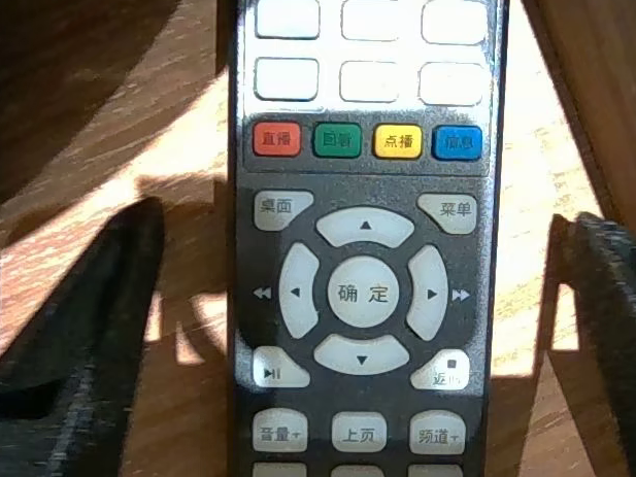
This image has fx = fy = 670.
[request] Tell me the distance from the viewpoint to the surface at <276, 21>. Round it.
[reply] 8 cm
[request] From the open drawer at <171, 444>, how far is the dark remote at <367, 279>? Round it.
[reply] 8 cm
[request] The dark remote at <367, 279> is how far from the camera? Round it.
[reply] 9 cm
[request] How far is the surface at <419, 423> from the surface at <276, 21>? Round it.
[reply] 6 cm
[request] Which one is more in the foreground, the open drawer at <171, 444> or the surface at <274, 285>?
[reply] the surface at <274, 285>
